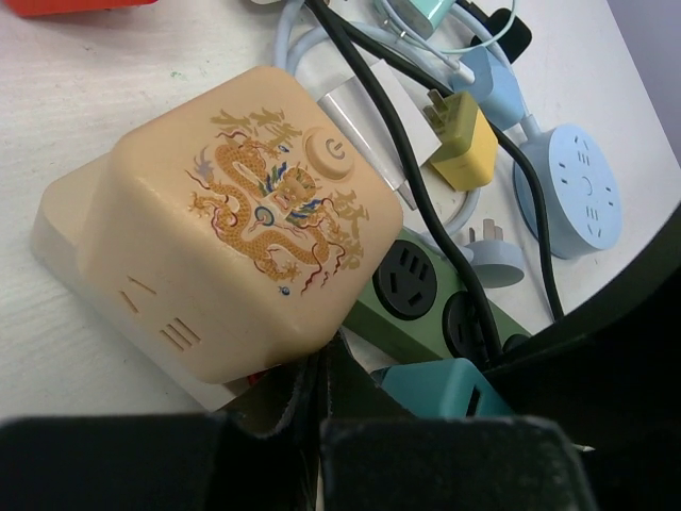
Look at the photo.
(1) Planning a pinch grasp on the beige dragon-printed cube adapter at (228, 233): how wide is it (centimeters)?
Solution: Close to 8.2cm.
